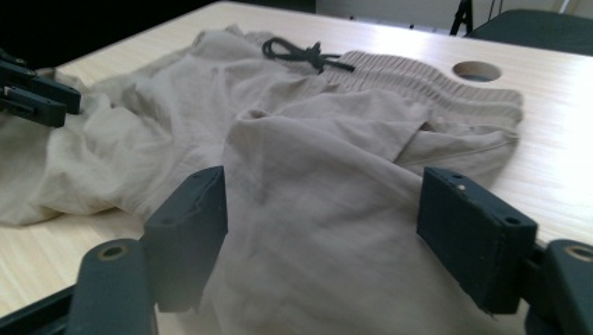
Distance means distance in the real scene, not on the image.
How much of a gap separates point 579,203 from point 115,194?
1.076 ft

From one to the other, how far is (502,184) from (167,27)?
60.0 cm

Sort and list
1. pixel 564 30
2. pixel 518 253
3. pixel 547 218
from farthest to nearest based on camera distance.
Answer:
pixel 564 30, pixel 547 218, pixel 518 253

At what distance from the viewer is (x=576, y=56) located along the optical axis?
1.146 ft

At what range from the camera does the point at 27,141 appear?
0.27m

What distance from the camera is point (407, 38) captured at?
42.9 centimetres

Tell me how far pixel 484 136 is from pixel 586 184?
7.5 cm

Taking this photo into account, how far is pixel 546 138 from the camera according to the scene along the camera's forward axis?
0.845 feet

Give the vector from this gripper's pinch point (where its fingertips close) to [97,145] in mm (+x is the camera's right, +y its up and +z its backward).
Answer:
(-170, 24, -133)

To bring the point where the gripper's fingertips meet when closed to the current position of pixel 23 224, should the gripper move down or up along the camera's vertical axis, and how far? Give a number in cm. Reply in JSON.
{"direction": "down", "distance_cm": 4.0}

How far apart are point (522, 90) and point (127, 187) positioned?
38.1cm

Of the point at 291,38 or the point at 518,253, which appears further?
the point at 291,38

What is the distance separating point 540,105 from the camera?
0.956 feet

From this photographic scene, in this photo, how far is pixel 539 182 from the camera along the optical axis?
226mm

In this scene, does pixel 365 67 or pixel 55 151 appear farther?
pixel 365 67

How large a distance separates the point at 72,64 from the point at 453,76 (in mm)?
570

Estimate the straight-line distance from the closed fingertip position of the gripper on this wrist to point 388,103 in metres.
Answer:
0.18

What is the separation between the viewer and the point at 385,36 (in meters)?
0.44

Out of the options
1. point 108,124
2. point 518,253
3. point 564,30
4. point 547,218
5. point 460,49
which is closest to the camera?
point 518,253

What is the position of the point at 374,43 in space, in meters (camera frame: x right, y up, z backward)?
(0.110, 0.174, -0.427)

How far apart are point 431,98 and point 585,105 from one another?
0.14 metres

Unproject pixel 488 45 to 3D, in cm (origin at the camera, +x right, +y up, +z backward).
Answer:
(25.0, 15.8, -39.1)

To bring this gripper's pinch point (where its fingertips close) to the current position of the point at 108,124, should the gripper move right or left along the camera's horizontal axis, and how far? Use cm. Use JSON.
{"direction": "left", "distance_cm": 17.3}

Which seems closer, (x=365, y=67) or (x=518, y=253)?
(x=518, y=253)

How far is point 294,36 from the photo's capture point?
473mm

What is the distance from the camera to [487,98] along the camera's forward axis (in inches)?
11.49

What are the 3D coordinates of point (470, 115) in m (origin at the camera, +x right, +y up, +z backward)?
(0.159, 0.048, -0.276)
